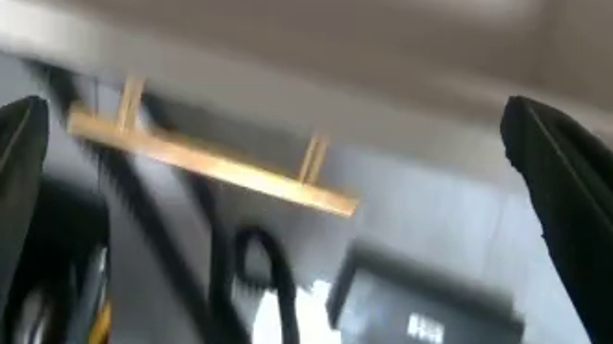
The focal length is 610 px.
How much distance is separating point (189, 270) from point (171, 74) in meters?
0.340

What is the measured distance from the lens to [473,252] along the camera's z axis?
2.616 ft

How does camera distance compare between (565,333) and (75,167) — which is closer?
(75,167)

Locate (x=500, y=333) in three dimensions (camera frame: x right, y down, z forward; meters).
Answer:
(0.232, 0.195, 0.784)

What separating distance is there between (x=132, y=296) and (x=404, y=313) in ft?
1.248

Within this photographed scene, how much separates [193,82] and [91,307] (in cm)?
51.9

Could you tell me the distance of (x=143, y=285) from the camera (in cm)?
51.4

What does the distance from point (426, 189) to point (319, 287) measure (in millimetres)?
184

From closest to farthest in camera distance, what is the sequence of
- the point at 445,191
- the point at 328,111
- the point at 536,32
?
the point at 328,111 < the point at 536,32 < the point at 445,191

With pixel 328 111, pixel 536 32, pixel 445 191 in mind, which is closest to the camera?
pixel 328 111

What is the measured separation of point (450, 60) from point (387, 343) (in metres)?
0.496

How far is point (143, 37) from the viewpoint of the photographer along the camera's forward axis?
0.668 ft

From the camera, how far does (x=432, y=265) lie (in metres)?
0.796

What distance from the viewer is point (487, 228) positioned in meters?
0.794

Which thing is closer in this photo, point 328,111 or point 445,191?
point 328,111

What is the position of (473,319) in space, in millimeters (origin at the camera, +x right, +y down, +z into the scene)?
(199, 177, 781)

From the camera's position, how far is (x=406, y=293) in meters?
0.772

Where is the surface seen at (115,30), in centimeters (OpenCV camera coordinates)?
(-6.7, -5.0, 20.3)

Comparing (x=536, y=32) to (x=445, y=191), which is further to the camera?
(x=445, y=191)

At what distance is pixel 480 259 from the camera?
0.799m

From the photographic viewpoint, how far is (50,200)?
51.2 centimetres

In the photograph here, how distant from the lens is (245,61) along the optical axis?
20.5 cm

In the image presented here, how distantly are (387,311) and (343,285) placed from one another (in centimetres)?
6.2
